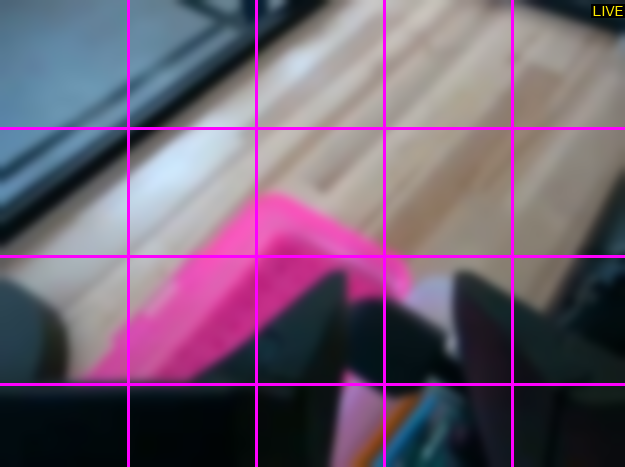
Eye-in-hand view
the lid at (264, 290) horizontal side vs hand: left
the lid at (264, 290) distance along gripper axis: 19.8 centimeters
